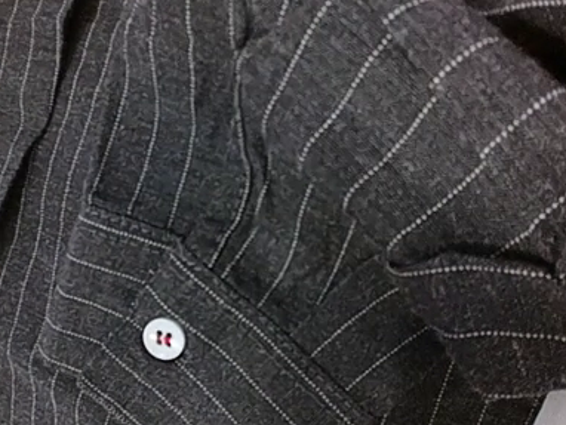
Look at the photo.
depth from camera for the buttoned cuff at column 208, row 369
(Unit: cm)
About 12.3 centimetres from the camera.
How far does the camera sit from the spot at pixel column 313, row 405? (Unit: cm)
It's about 11.4 centimetres away.
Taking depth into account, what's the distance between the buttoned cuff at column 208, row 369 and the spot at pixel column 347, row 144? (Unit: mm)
roughly 71 millimetres
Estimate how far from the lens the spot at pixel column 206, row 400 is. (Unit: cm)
Somewhere near 12.3 centimetres.
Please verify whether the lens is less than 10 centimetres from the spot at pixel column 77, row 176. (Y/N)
N
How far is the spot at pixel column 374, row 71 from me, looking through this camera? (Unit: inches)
Maybe 3.0 inches.
